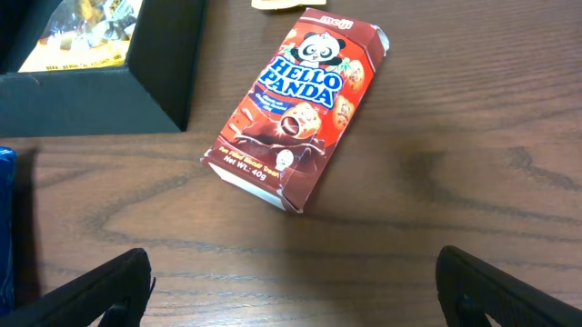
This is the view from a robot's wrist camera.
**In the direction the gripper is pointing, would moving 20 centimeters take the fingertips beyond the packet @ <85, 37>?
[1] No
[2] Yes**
[2] Yes

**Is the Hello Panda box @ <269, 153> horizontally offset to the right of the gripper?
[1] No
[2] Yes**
[1] No

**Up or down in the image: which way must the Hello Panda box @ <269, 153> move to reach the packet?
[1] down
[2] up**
[2] up

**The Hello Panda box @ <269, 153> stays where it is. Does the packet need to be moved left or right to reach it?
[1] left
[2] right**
[2] right

